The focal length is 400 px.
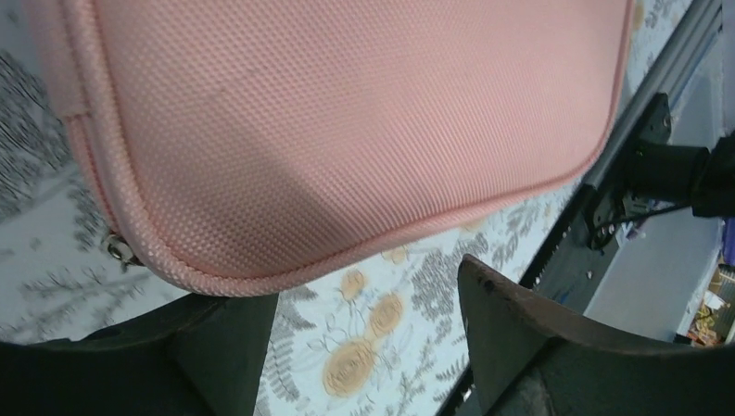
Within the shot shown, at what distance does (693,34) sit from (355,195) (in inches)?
24.22

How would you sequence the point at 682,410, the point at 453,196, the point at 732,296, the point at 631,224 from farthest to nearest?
the point at 732,296 → the point at 631,224 → the point at 453,196 → the point at 682,410

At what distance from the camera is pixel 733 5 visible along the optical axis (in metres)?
0.538

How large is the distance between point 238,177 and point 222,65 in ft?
0.083

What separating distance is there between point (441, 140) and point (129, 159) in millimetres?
85

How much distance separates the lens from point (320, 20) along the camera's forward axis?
0.326 feet

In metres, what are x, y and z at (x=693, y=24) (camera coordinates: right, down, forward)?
(0.412, -0.232, 0.496)

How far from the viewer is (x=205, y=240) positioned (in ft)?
0.311

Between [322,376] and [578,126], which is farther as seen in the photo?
[322,376]

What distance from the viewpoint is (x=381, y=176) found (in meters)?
0.115

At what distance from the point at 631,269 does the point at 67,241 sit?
1.971 ft

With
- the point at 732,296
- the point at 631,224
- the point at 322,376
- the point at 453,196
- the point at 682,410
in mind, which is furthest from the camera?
the point at 732,296

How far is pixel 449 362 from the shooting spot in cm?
32.1

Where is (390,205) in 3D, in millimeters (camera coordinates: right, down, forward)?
(7, -1, 118)

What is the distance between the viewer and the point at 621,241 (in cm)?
48.1

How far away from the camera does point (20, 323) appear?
0.501 ft

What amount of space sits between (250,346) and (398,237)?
5.3 cm

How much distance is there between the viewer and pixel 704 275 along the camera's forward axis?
769 millimetres

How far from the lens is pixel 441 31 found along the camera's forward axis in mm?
121

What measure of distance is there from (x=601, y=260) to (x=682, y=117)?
25.5 cm

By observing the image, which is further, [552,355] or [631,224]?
[631,224]

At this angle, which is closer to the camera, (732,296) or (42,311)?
(42,311)

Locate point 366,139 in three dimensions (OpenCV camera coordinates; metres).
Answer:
(0.000, -0.019, 0.111)
